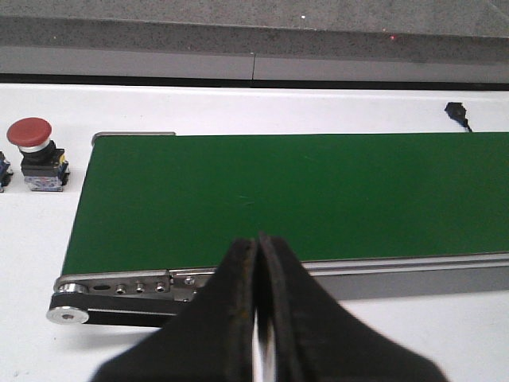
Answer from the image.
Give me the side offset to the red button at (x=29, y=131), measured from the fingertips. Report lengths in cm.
Estimate: 21.0cm left.

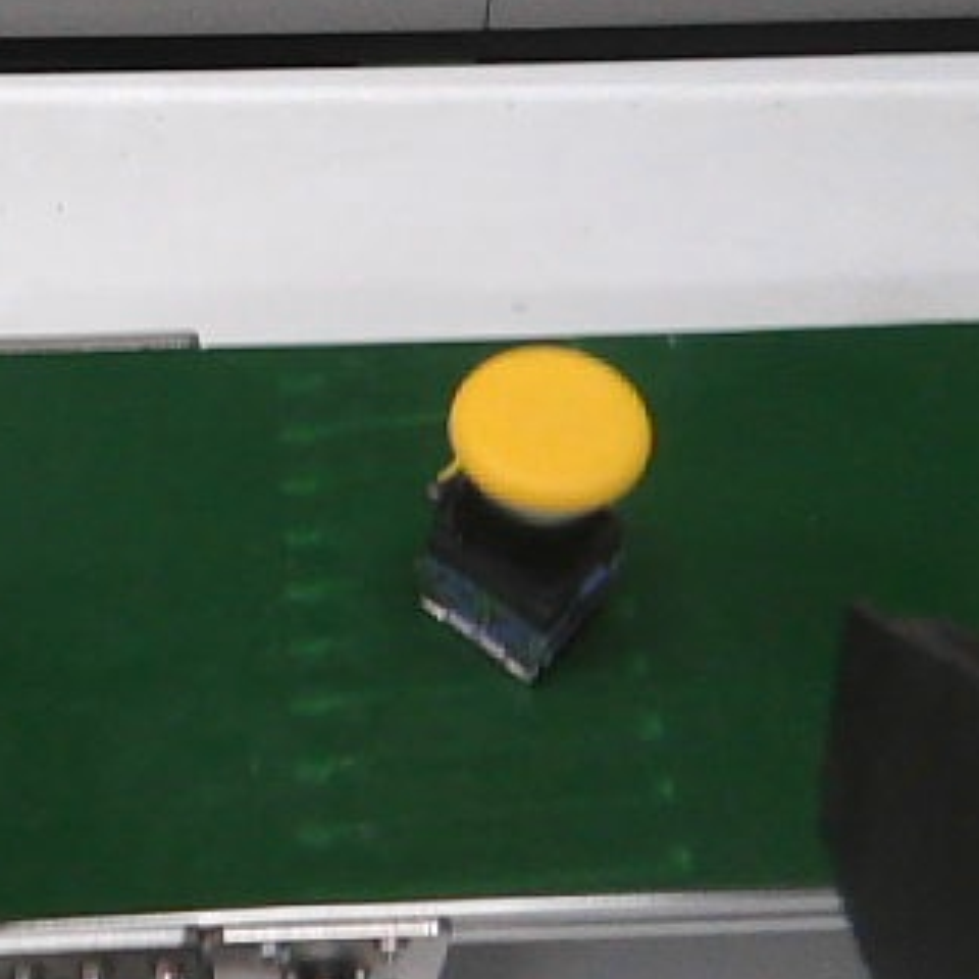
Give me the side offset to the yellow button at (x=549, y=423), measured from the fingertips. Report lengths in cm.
Estimate: 4.9cm right.

